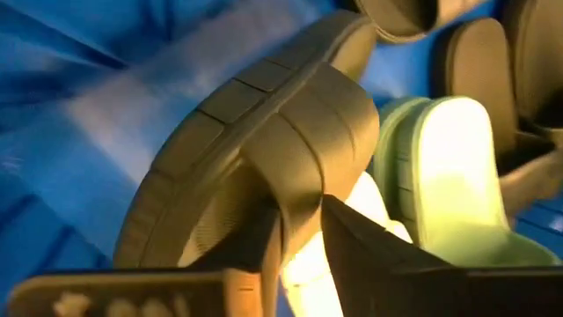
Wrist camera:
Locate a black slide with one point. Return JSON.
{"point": [263, 167]}
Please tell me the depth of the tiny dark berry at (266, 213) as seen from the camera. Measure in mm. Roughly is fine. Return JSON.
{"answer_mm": null}
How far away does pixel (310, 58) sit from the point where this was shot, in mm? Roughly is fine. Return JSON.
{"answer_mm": 116}
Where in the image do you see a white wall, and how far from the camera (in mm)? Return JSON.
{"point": null, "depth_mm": null}
